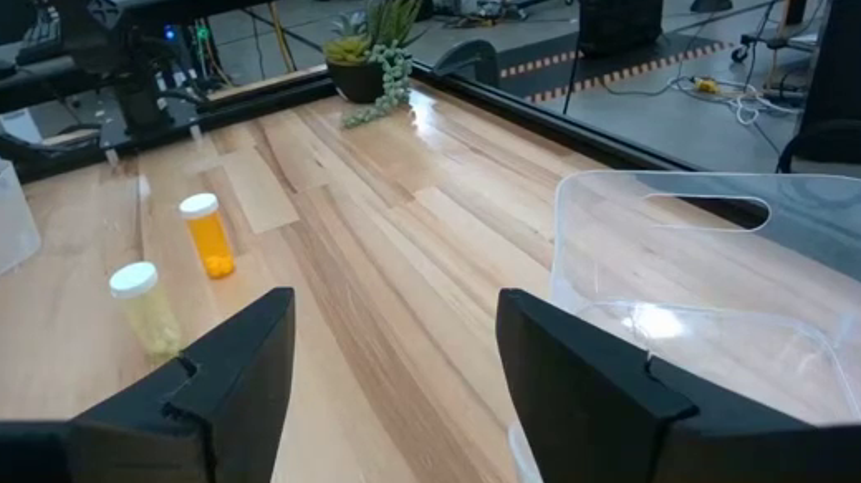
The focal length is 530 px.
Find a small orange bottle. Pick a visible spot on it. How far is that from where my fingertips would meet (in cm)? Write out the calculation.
Where the fingertips would meet: pixel (403, 308), depth ≈ 10.9 cm
Small orange bottle: pixel (199, 207), depth ≈ 37.5 cm
Ahead = object depth − fingertip depth = 37.5 − 10.9 = 26.6 cm
Right of the fingertips ≈ -11.8 cm
Down from the fingertips ≈ -2.6 cm
Total distance = √(ahead² + right² + down²) = √(26.6² + (-11.8)² + (-2.6)²) = 29.2 cm
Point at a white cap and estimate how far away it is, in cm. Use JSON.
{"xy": [133, 280], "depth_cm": 30.3}
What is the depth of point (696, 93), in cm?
265.0
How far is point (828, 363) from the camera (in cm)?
24.8
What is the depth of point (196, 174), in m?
0.589
